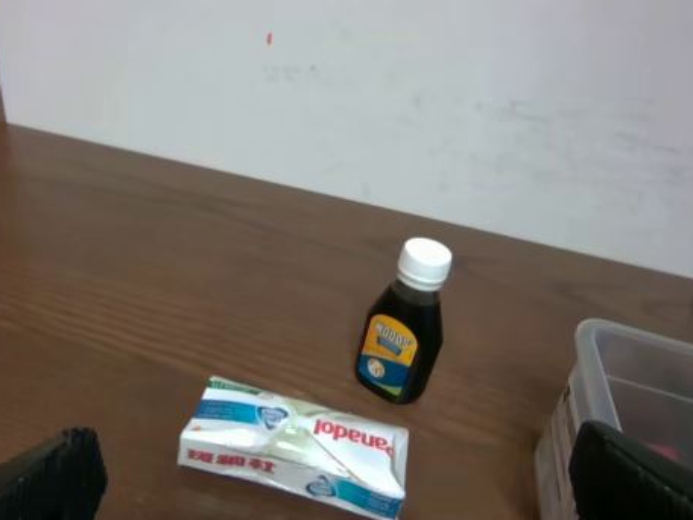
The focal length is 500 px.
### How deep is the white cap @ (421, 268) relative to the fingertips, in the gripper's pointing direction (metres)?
Approx. 0.192 m.

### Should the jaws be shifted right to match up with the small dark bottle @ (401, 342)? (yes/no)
yes

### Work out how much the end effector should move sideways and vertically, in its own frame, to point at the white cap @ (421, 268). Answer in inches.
Aligning the claw with the white cap @ (421, 268) in the gripper's frame takes 2.2 in right and 2.0 in down.

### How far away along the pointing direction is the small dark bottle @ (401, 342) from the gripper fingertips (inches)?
The small dark bottle @ (401, 342) is 7.6 in ahead.

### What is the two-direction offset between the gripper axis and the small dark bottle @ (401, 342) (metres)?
The alignment correction needed for the small dark bottle @ (401, 342) in the gripper's frame is 0.048 m right and 0.105 m down.

